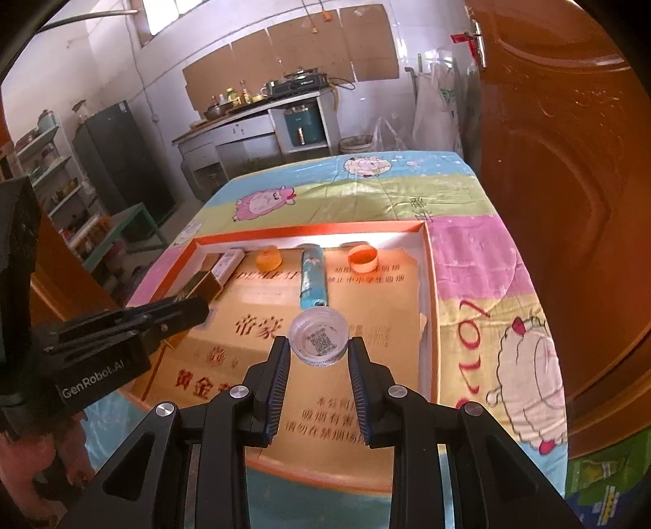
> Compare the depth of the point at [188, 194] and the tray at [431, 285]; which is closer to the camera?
the tray at [431, 285]
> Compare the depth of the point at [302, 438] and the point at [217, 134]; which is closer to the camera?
the point at [302, 438]
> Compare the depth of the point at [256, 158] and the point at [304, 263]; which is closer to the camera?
the point at [304, 263]
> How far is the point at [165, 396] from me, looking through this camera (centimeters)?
around 19.0 centimeters
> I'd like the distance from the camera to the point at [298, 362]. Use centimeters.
around 18.9 centimeters
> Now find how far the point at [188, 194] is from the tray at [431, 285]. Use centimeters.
around 288.2 centimeters
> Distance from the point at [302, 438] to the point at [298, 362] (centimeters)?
around 6.0 centimeters
